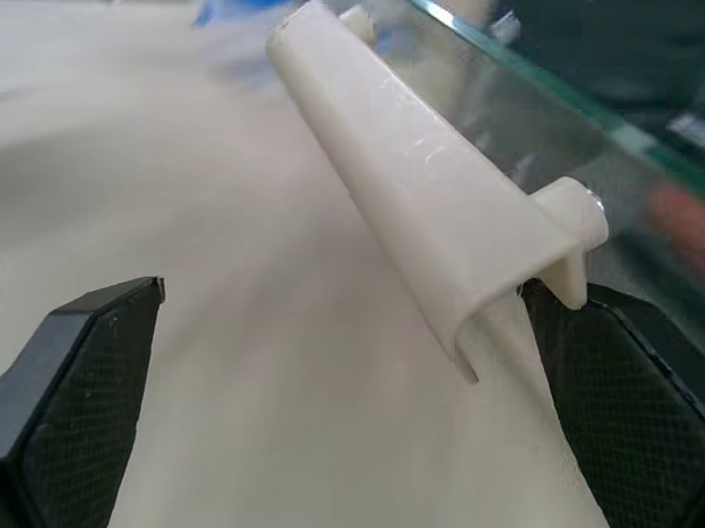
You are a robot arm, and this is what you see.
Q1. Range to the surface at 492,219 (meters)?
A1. 0.084 meters.

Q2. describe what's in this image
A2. A glossy white channel-shaped part with a round peg on its side sits near two black textured gripper fingers, over a pale surface with a clear panel behind.

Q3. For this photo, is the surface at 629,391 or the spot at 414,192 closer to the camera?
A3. The surface at 629,391.

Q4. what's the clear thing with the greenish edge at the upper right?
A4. It looks like a sheet of glass or clear plastic.

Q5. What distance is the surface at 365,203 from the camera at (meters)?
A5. 0.106 meters.

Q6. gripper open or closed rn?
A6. Open, fingers wide apart.

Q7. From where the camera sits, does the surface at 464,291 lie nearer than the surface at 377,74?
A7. Yes.

